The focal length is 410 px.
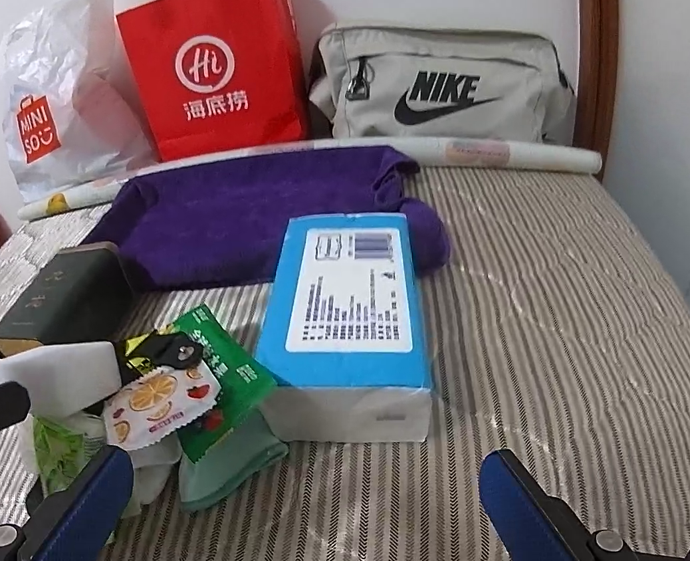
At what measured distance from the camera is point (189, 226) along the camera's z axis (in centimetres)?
42.8

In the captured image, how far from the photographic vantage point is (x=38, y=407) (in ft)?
0.519

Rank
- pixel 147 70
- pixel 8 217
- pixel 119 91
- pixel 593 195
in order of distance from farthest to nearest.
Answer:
pixel 8 217
pixel 119 91
pixel 147 70
pixel 593 195

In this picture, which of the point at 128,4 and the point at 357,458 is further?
the point at 128,4

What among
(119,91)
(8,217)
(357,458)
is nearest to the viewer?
(357,458)

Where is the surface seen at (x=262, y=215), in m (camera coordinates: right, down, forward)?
(-0.086, -0.070, 0.428)

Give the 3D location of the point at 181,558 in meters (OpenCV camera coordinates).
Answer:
(-0.086, 0.147, 0.168)

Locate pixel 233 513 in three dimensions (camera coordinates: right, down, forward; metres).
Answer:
(-0.059, 0.126, 0.191)

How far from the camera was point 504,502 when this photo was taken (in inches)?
3.51

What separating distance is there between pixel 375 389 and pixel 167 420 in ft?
0.326

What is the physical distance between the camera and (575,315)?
29.1 cm

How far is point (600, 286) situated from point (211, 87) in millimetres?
526

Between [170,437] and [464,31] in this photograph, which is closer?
[170,437]

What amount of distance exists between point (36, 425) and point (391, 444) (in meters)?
0.208

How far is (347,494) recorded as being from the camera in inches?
7.81

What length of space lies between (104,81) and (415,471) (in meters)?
0.632

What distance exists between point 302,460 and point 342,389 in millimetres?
62

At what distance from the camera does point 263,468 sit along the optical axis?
0.210 metres

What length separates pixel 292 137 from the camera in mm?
561

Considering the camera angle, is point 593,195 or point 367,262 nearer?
point 367,262

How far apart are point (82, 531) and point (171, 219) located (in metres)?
0.430

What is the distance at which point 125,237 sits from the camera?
0.425m

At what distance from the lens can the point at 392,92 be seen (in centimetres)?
48.7
